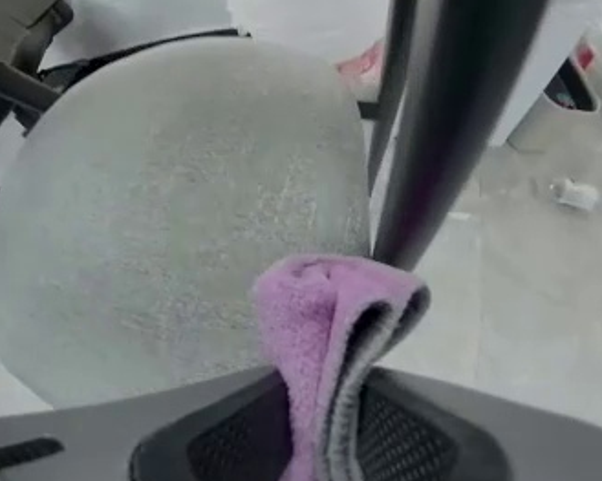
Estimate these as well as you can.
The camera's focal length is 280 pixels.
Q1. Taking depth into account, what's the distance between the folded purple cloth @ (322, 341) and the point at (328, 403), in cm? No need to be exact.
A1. 2 centimetres.

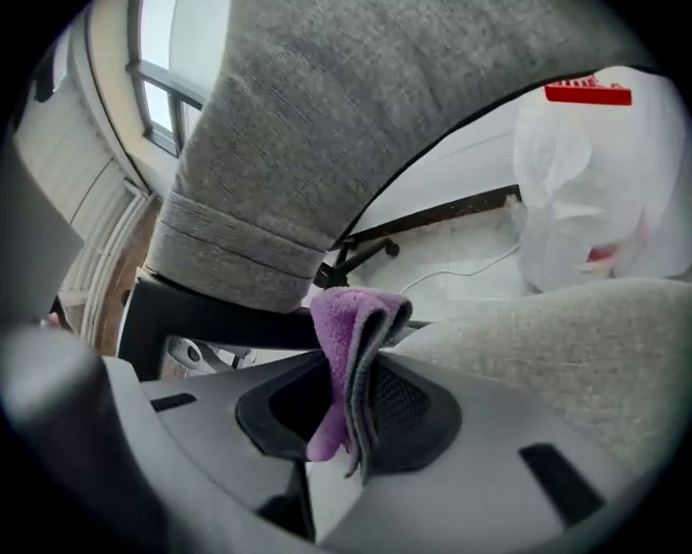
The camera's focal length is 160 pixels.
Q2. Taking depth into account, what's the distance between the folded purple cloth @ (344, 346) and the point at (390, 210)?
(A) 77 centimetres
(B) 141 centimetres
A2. (A)

